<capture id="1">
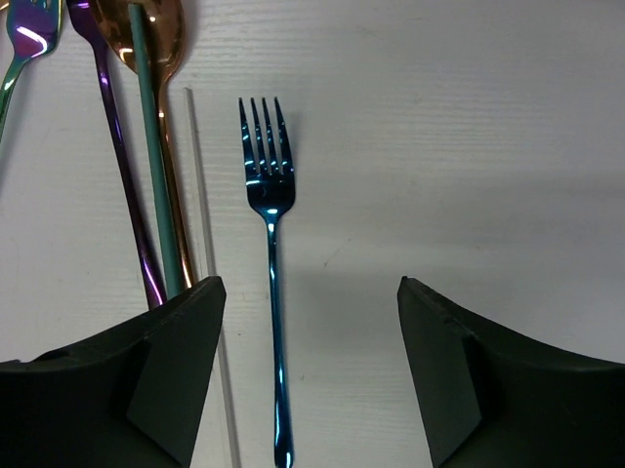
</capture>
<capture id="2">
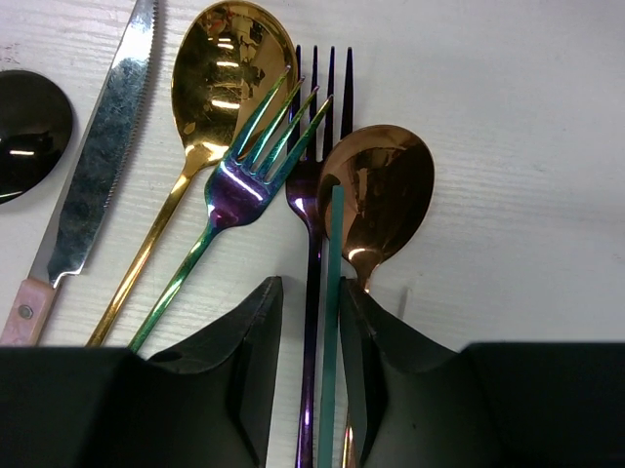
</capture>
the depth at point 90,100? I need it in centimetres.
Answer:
13.7 cm
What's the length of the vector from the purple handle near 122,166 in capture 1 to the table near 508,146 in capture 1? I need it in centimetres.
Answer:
18.2 cm
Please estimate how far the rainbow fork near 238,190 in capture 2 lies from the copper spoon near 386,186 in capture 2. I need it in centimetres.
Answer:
5.3 cm
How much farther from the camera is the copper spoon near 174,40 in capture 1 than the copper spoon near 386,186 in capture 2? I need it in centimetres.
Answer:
3.7 cm
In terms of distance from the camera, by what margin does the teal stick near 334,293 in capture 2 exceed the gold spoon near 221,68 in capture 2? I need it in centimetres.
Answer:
3.0 cm
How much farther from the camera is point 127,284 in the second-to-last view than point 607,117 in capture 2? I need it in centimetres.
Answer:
6.7 cm
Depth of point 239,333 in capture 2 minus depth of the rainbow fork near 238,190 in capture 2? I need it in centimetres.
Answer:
-5.1 cm
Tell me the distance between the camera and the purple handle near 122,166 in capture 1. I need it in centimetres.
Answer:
18.6 cm
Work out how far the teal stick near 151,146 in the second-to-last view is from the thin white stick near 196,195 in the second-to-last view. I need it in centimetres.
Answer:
3.1 cm
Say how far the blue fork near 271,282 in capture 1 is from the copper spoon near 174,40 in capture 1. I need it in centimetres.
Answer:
12.1 cm
